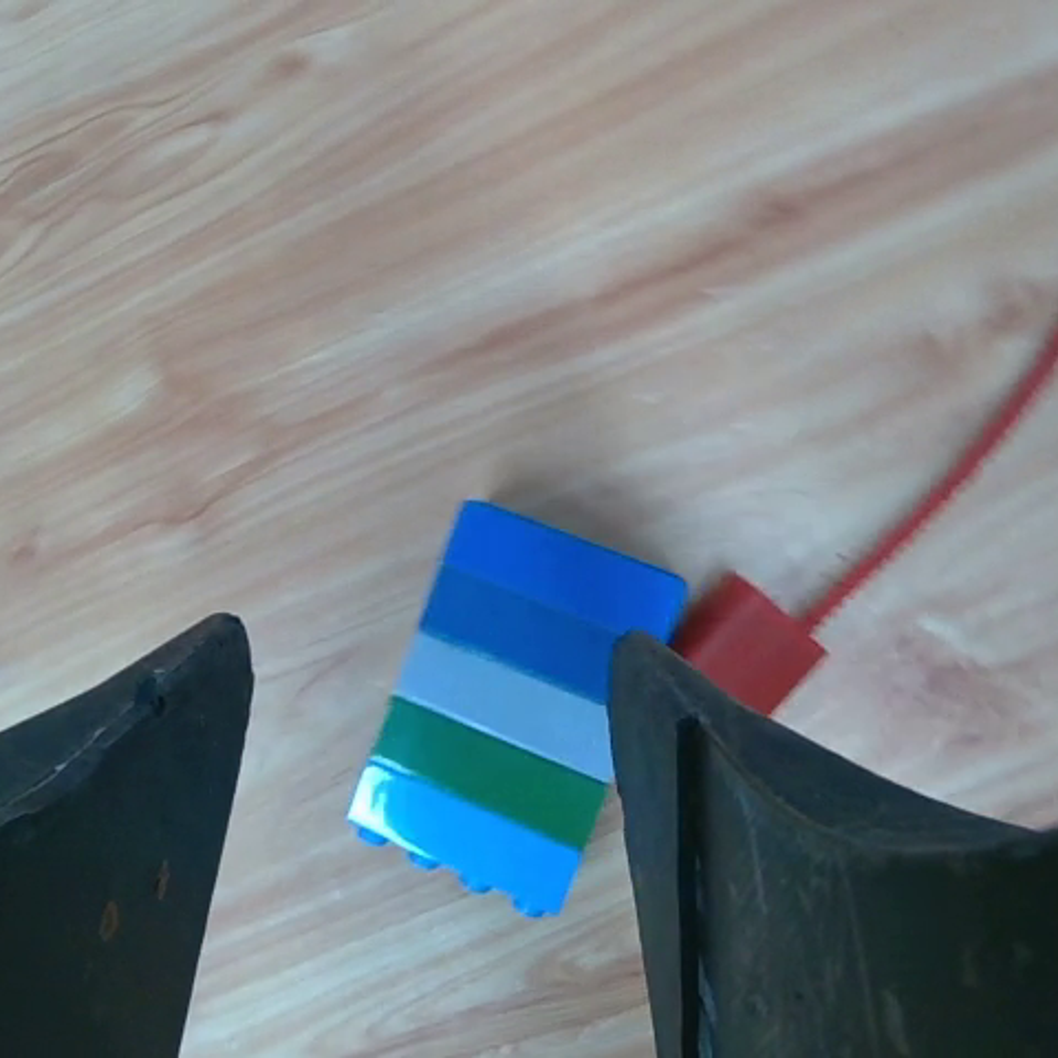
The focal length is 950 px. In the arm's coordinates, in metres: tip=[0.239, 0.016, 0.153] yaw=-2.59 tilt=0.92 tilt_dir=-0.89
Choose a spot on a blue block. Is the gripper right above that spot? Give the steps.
Blue block: at (618, 594)
Spot straight below the gripper: (512, 604)
Error right in the image ≈ 0.028 m
Error up in the image ≈ 0.003 m
Image right, in the arm's axes = (cos(yaw), sin(yaw)) = (cos(-2.59), sin(-2.59)) = (-0.852, -0.524)
Image up, in the arm's axes = (-sin(yaw), cos(yaw)) = (0.524, -0.852)
Move = error right × image right + error up × image up = 0.028 × (-0.852, -0.524) + 0.003 × (0.524, -0.852) = (-0.022, -0.017) m
New position = tip + move = (0.239, 0.016) + (-0.022, -0.017) = (0.217, -0.001) m
Distance to move = √((-0.022)² + (-0.017)²) = 0.028 m
Lined up (within 0.02 m)? 0.028 ≥ 0.02, so no
